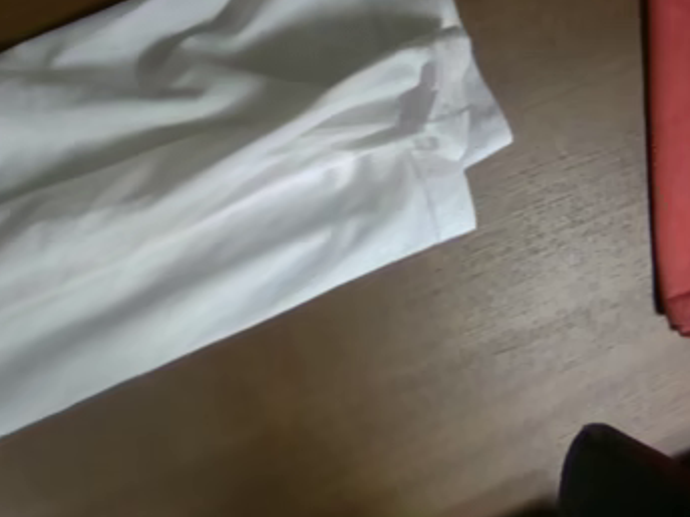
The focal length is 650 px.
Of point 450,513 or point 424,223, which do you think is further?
point 450,513

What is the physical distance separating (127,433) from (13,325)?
0.269 feet

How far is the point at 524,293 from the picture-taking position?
355 millimetres

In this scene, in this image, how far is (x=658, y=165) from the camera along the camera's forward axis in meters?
0.342

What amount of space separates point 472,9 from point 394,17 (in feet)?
0.121

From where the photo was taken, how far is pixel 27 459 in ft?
1.052

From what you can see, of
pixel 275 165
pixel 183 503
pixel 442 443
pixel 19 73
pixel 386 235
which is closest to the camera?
pixel 19 73

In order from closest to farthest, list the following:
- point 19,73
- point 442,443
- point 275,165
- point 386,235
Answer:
point 19,73 < point 275,165 < point 386,235 < point 442,443

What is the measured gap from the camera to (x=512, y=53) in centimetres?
30.9

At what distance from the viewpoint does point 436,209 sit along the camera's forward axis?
1.068 ft

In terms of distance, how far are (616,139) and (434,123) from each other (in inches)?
3.76

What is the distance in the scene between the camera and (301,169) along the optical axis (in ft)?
0.995

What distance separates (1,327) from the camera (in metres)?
0.290

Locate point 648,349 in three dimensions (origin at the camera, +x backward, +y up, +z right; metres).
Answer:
(-0.386, -0.049, 0.166)

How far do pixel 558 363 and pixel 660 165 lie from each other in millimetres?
116

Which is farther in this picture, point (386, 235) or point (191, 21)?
point (386, 235)

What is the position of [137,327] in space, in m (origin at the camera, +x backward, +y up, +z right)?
(-0.307, -0.033, -0.100)

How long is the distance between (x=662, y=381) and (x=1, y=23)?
15.35 inches

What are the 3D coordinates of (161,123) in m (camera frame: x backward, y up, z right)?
(-0.280, 0.060, -0.082)

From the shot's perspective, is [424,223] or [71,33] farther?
[424,223]

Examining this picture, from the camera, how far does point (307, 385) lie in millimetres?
344

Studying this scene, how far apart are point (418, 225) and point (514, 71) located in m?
0.085

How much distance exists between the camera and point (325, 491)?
0.369 meters
